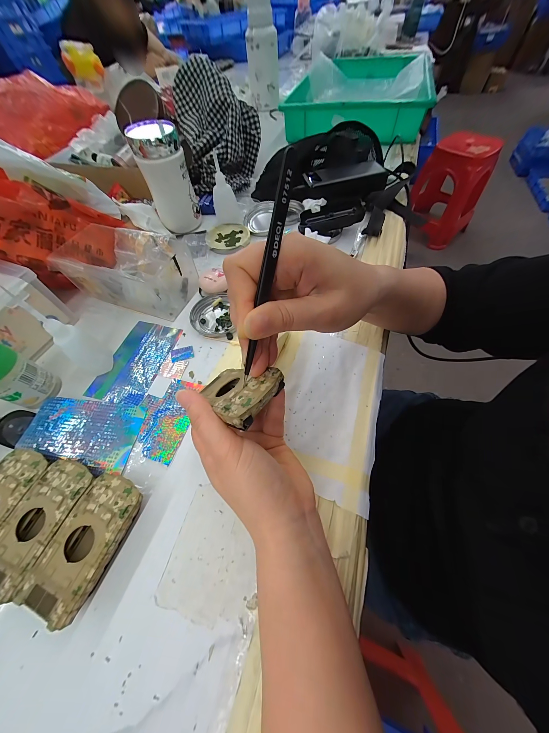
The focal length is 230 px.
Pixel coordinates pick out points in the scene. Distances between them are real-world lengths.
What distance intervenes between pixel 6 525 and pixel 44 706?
0.130 m

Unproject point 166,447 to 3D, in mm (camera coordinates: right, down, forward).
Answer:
(-117, 87, 253)

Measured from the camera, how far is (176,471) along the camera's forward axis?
9.50 inches

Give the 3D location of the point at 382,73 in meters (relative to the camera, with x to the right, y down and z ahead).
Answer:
(0.364, -0.987, 0.790)

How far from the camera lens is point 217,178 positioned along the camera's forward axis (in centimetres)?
40.0

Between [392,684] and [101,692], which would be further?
[392,684]

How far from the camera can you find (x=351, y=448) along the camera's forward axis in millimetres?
242

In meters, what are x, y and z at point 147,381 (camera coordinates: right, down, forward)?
(-0.160, 0.019, 0.294)

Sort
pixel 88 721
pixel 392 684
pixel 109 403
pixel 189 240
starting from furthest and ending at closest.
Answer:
pixel 392 684, pixel 189 240, pixel 109 403, pixel 88 721

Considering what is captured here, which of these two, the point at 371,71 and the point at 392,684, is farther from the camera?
the point at 371,71

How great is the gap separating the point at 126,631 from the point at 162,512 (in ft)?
0.264

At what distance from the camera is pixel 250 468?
0.491 ft

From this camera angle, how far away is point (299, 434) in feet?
0.826

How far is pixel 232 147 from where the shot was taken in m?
0.469

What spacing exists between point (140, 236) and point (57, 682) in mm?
449

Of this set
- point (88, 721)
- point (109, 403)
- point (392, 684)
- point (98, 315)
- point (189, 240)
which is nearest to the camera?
point (88, 721)

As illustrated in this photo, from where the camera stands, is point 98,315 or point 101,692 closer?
point 101,692

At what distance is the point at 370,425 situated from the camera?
25.4cm

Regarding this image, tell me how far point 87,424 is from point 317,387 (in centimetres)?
26.7

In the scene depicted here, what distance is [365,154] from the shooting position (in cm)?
49.6

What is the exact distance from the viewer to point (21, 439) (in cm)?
25.6

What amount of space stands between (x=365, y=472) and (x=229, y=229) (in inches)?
18.15

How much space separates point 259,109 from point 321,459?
3.959 feet
